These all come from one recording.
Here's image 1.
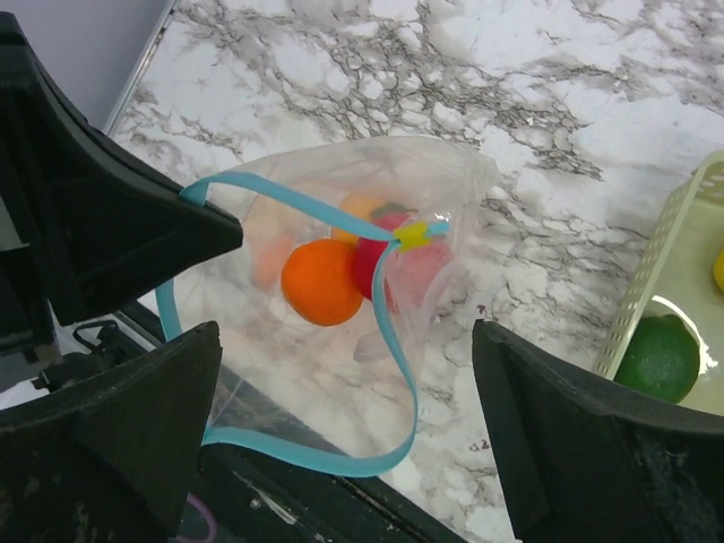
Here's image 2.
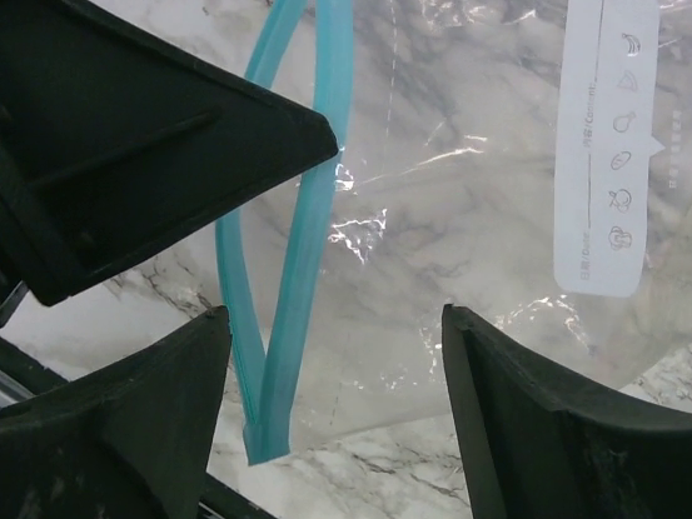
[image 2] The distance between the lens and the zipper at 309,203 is 151 millimeters.
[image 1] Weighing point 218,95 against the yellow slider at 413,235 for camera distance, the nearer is the yellow slider at 413,235.
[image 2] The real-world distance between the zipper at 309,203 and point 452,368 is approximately 65 millimeters.
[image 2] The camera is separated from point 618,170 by 308 millimeters.
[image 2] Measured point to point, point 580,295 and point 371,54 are 209 millimeters apart.
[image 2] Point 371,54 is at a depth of 324 millimeters.
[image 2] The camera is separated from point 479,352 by 106 millimeters.
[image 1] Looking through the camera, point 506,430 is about 115 millimeters away.
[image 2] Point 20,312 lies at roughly 355 millimeters from the camera.
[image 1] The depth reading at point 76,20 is 526 millimeters.
